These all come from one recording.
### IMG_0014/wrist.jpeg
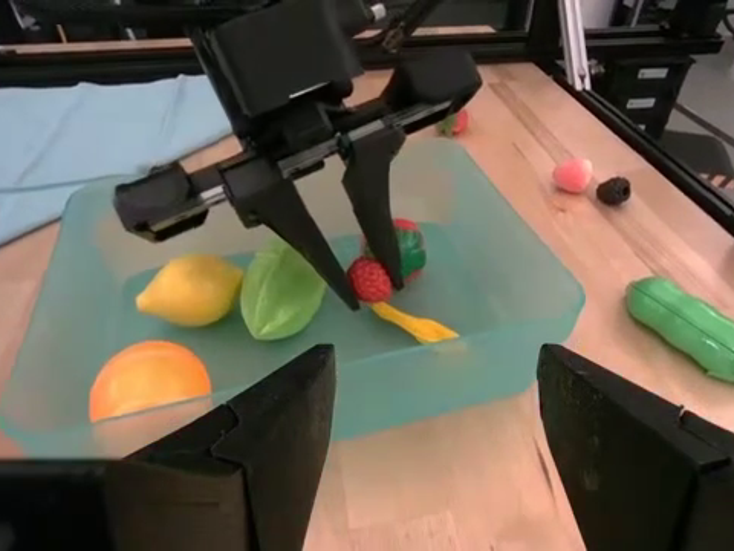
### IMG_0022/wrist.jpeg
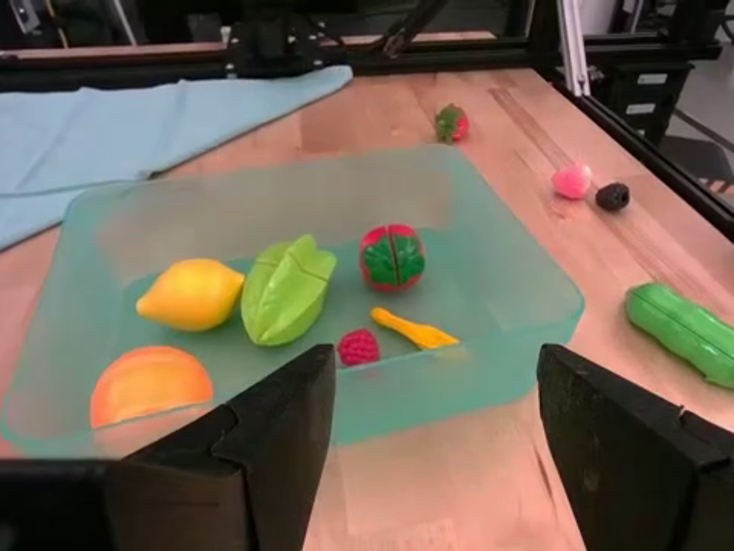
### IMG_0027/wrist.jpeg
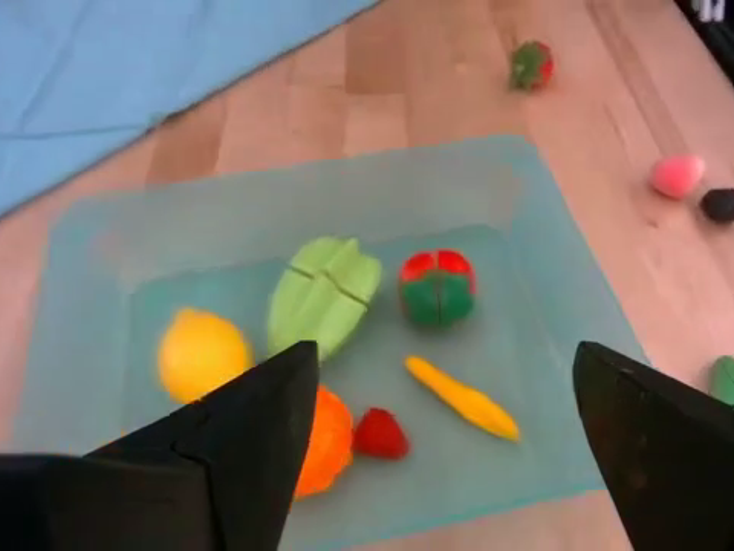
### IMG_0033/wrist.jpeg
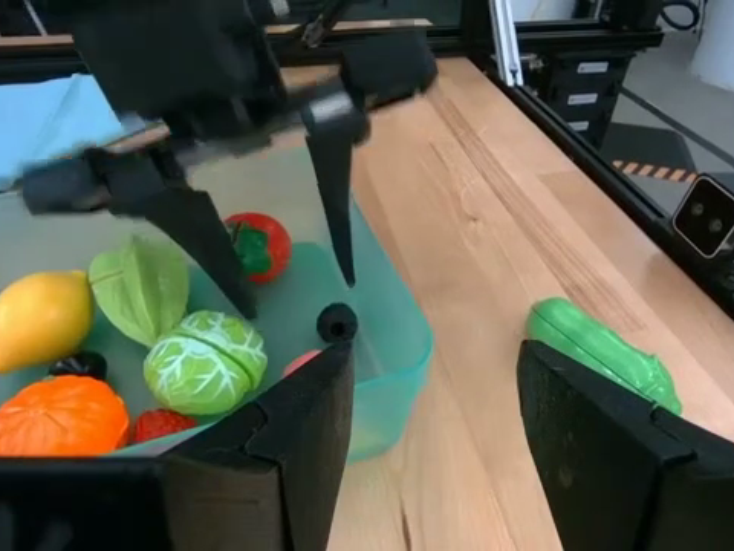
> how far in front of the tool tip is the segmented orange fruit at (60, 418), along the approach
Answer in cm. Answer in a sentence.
Projected onto the approach axis, the distance from the fingertips to the segmented orange fruit at (60, 418) comes to 6.7 cm.
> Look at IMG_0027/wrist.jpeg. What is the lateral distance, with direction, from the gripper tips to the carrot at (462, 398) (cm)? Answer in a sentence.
The off-center distance of the carrot at (462, 398) from the gripper centerline is 2.4 cm to the right.
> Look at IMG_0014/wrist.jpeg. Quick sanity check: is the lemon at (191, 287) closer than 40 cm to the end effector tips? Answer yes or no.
Yes
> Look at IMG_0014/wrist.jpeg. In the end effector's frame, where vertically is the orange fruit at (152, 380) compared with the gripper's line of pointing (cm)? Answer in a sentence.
To bring the jaws onto the orange fruit at (152, 380) vertically in the wrist view, the gripper should travel 5.9 cm down.
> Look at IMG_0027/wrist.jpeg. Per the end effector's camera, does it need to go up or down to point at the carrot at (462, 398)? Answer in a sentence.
In the camera picture, the vertical way to aim at the carrot at (462, 398) is down.
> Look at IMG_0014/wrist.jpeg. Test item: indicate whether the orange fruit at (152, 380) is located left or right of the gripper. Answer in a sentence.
With the gripper as reference, the orange fruit at (152, 380) sits to the left.
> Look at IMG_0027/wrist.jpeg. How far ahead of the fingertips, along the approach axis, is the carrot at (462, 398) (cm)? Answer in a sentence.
Measured along the approach axis, the fingertips are short of the carrot at (462, 398) by 11.8 cm.
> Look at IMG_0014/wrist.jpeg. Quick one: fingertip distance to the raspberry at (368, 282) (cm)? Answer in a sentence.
The separation between the fingertips and the raspberry at (368, 282) measures 14.4 cm.
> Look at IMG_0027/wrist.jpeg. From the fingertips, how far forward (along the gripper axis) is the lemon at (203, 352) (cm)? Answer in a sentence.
The lemon at (203, 352) lies ahead of the gripper tips, along the gripper axis, by 10.6 cm.
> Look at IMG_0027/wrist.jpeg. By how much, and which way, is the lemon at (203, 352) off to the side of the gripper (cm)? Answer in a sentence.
The lateral offset of the lemon at (203, 352) from the gripper fingertips is 9.9 cm to the left.
